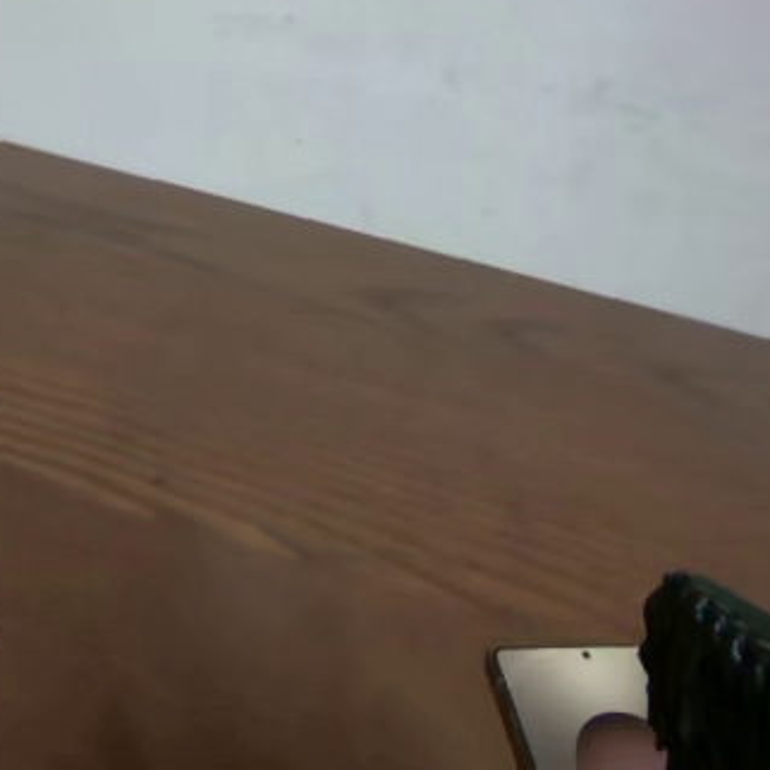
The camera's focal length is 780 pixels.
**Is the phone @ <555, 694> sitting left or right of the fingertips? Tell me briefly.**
To grasp the phone @ <555, 694>, the jaws have to slide right.

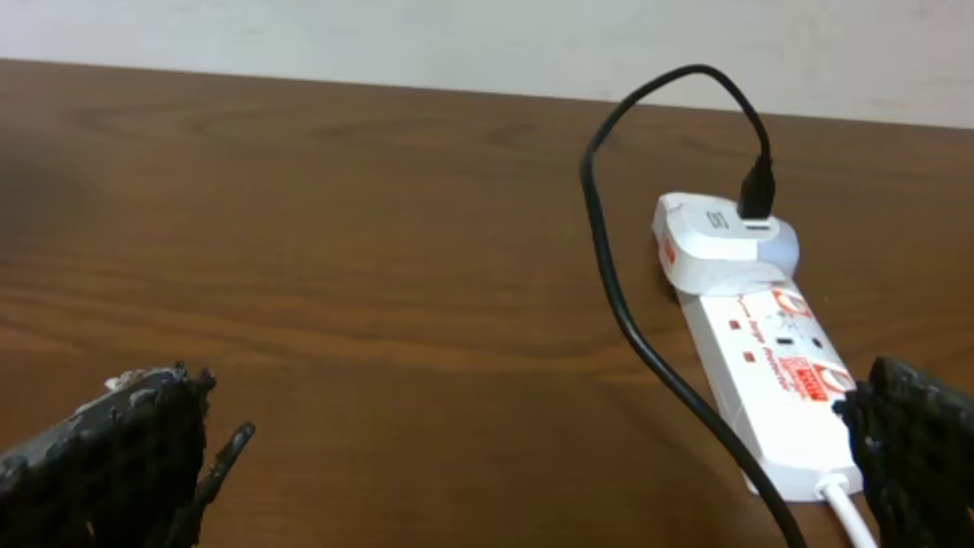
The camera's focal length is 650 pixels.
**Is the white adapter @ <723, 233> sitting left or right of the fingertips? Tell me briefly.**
To grasp the white adapter @ <723, 233>, the jaws have to slide right.

